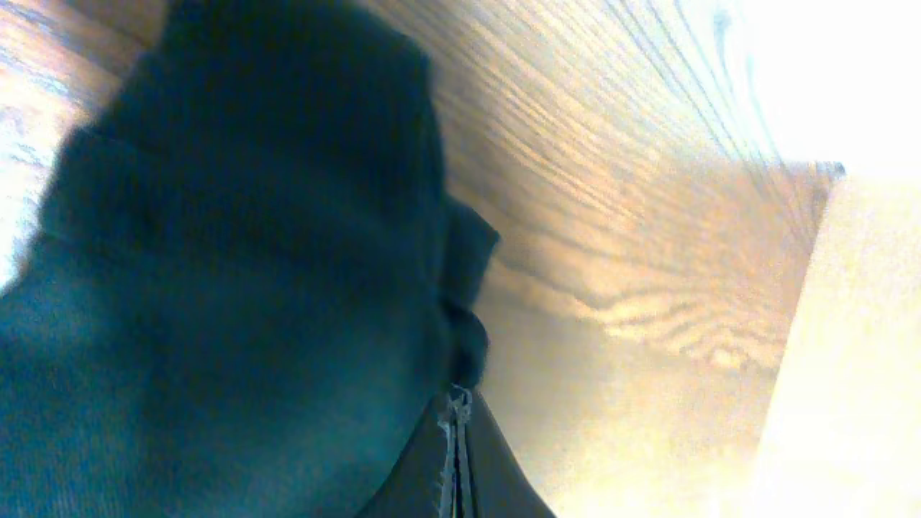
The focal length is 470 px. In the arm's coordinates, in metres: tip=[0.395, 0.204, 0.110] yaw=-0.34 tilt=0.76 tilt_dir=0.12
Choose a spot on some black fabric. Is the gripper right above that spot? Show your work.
Black fabric: pixel (241, 328)
Spot straight below the gripper: (277, 324)
Gap right in the picture ~ -0.013 m
Gap up in the picture ~ 0.000 m
Picture right, in the arm's axes = (cos(yaw), sin(yaw)) = (cos(-0.34), sin(-0.34)) = (0.943, -0.333)
Picture up, in the arm's axes = (-sin(yaw), cos(yaw)) = (0.333, 0.943)
Move = gap right * picture right + gap up * picture up = -0.013 * (0.943, -0.333) + 0.000 * (0.333, 0.943) = (-0.012, 0.004) m
New position = tip + move = (0.395, 0.204) + (-0.012, 0.004) = (0.383, 0.208) m
Distance to move = sqrt((-0.012)**2 + 0.004**2) = 0.013 m
Lined up (within 0.02 m)? 0.013 < 0.02, so yes
